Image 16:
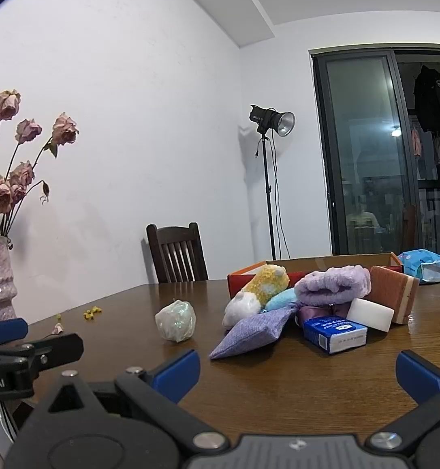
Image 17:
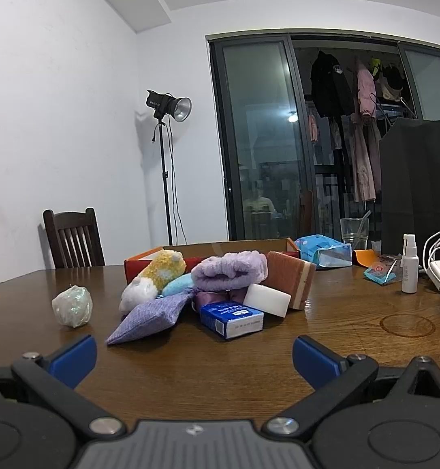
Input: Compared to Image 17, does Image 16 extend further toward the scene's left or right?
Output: Left.
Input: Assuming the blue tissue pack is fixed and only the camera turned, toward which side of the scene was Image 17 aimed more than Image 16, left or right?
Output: Right.
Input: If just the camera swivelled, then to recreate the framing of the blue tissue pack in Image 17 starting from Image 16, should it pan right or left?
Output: Right.
